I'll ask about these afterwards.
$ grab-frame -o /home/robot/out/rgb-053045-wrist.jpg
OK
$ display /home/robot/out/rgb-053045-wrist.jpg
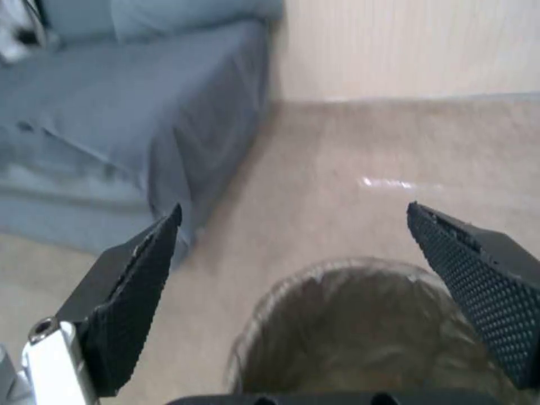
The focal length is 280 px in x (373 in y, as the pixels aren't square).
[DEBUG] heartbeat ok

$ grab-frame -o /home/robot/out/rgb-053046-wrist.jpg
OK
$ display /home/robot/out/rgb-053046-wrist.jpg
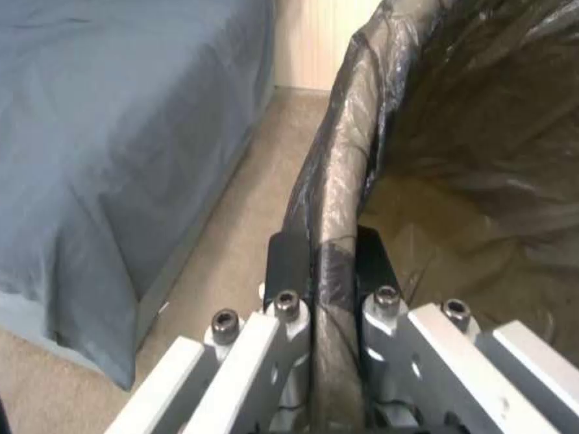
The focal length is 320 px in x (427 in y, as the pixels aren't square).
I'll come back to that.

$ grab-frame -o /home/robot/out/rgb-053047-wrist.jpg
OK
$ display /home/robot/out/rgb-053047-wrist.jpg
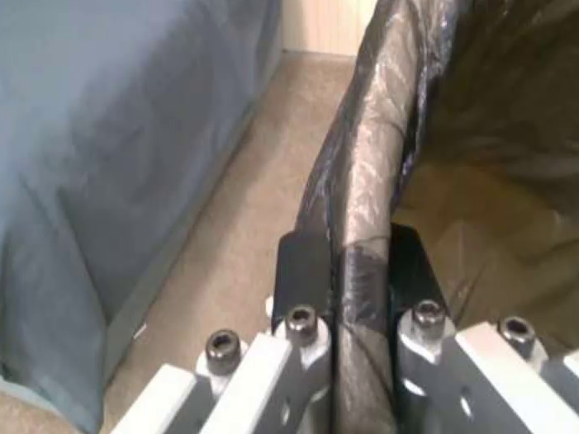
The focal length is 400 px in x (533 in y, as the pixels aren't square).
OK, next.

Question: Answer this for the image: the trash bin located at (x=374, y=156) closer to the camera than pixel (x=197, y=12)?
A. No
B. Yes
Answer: B.

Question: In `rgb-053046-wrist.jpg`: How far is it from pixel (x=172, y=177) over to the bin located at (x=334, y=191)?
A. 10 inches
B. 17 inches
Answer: B.

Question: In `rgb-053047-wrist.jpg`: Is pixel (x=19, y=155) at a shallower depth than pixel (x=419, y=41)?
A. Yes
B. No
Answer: B.

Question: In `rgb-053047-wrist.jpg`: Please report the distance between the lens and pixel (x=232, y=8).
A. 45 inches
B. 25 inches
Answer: B.

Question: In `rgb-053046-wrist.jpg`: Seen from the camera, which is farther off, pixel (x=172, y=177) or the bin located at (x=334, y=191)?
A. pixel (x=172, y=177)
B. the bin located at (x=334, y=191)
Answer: A.

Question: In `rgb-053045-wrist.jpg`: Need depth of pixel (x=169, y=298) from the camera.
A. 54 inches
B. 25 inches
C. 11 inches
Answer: B.

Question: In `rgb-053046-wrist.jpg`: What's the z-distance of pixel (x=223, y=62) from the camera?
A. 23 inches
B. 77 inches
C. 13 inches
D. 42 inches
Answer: A.

